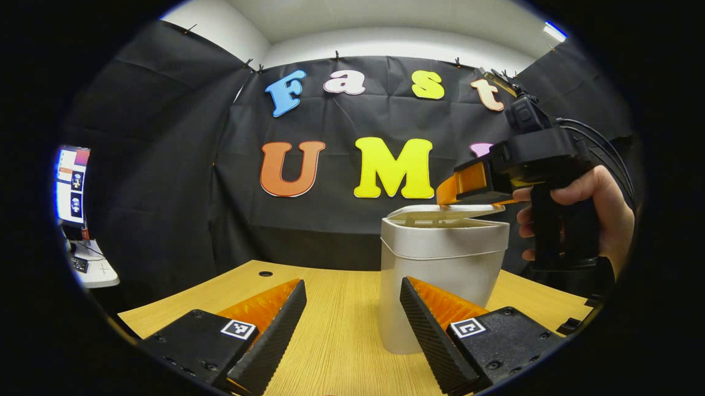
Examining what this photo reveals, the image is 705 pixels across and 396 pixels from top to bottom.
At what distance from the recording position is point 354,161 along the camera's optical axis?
0.812 meters

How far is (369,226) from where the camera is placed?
77.1 cm

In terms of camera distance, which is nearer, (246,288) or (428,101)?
(246,288)

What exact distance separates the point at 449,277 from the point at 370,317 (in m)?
0.302

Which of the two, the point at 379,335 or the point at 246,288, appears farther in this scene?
the point at 246,288

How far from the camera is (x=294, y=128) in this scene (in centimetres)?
83.5

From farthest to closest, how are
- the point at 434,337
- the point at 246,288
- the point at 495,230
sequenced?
1. the point at 246,288
2. the point at 495,230
3. the point at 434,337

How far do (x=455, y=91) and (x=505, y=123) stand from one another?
0.354 m

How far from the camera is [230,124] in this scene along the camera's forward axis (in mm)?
794

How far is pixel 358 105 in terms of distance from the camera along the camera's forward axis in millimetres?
838

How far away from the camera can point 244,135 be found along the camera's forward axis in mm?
811

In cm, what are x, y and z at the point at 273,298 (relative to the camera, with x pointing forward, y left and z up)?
(10.5, 5.1, -7.3)

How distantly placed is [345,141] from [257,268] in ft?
2.302

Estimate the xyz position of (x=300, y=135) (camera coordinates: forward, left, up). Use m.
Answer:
(0.834, 0.236, 0.321)

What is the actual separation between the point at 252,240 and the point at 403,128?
893 millimetres

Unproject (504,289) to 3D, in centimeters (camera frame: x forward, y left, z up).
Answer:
(42.1, -49.0, -33.4)

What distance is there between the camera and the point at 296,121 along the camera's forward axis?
83.8 cm

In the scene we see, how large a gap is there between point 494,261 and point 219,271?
1034mm

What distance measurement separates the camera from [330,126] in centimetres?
83.4

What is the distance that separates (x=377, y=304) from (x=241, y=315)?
0.479 metres

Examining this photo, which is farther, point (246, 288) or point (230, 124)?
point (230, 124)

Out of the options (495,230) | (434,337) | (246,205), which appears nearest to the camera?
(434,337)

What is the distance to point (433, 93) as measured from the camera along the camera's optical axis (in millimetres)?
854
